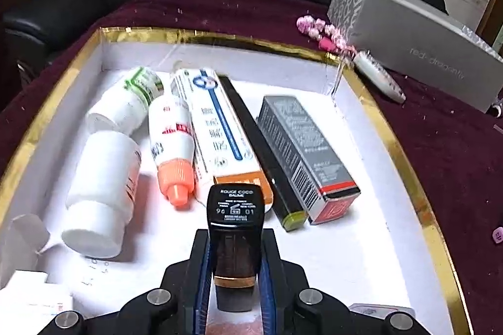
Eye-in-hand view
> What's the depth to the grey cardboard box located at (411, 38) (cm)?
32.3 centimetres
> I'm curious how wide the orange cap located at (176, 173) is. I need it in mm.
19 millimetres
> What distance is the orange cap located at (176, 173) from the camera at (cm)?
16.2 centimetres
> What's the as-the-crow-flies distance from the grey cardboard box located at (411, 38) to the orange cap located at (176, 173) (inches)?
14.1 inches
